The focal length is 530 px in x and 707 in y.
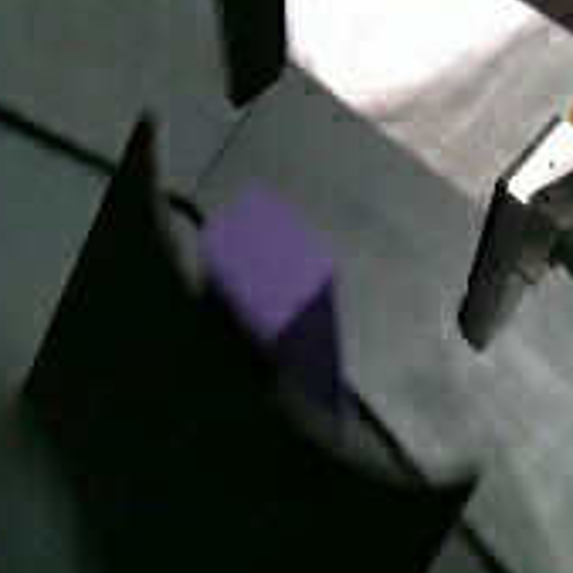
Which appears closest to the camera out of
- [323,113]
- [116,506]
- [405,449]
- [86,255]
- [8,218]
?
[116,506]

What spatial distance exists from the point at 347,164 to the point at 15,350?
359mm

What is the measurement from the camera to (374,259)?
16.63 inches

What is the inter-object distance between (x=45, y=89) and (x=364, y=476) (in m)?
0.33

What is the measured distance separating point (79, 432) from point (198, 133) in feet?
1.15

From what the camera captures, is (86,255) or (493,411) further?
(493,411)

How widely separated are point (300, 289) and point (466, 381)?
271mm

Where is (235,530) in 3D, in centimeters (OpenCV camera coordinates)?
(-1.1, 4.2, 12.2)

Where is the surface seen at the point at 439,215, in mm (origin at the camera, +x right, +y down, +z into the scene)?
(133, -46, 453)

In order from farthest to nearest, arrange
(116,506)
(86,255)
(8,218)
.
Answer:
(8,218), (86,255), (116,506)

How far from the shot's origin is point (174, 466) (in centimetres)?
13.4

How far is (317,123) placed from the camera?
1.736 feet

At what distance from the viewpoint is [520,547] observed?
0.29m

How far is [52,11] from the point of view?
369mm

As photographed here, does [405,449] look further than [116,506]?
Yes

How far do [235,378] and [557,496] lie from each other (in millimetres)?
267

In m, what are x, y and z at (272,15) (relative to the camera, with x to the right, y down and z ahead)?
(-0.004, -0.061, 0.160)

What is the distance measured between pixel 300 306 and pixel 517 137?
51.0 centimetres

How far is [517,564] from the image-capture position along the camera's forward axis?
0.29 m

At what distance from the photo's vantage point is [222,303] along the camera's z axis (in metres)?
0.13

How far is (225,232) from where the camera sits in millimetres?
131

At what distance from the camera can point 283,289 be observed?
12.0 cm

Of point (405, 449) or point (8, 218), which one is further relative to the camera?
point (405, 449)
